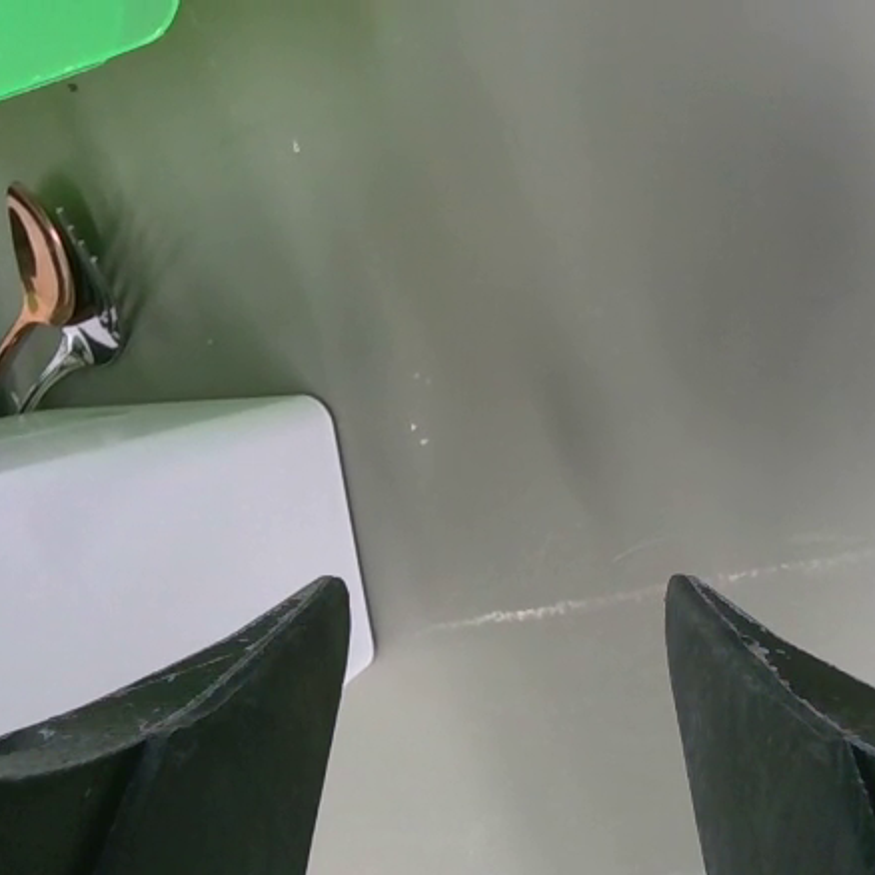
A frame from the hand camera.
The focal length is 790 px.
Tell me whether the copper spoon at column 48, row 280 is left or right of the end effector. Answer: Left.
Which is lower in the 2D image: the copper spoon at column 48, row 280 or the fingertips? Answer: The fingertips.
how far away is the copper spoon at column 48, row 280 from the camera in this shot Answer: ~256mm.
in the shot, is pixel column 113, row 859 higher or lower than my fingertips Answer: Lower.
